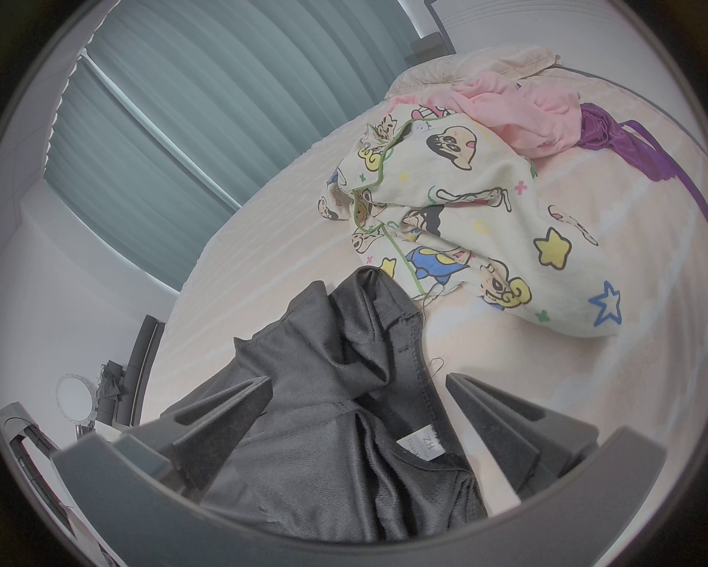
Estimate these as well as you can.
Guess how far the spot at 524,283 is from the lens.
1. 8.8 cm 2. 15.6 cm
1
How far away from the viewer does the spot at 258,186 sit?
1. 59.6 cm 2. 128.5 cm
2
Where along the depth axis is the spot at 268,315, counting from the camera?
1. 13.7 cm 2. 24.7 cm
2
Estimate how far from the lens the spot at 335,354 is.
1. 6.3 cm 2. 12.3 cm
2
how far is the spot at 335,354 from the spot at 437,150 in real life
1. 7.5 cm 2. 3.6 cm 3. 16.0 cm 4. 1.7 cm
3
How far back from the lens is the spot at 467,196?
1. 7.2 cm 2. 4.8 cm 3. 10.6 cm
3
